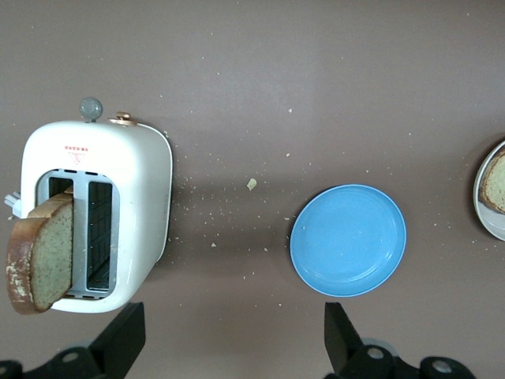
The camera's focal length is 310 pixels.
Test: the blue plate width greater than 39 centimetres? (yes/no) no
